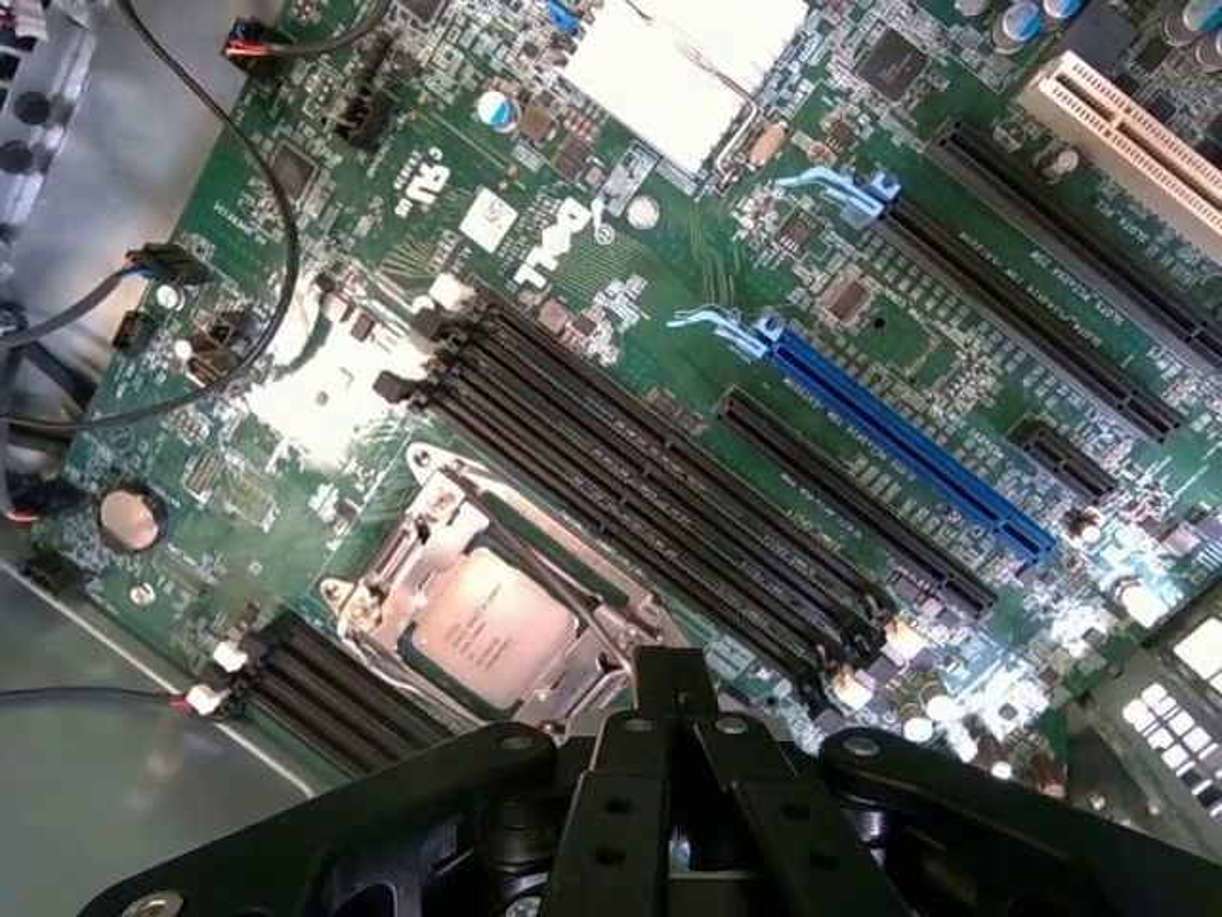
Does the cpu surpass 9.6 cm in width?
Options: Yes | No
No
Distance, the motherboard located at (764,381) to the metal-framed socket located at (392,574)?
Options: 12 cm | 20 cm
12 cm
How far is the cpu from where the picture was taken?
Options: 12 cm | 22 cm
22 cm
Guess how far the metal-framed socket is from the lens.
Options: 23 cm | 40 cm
23 cm
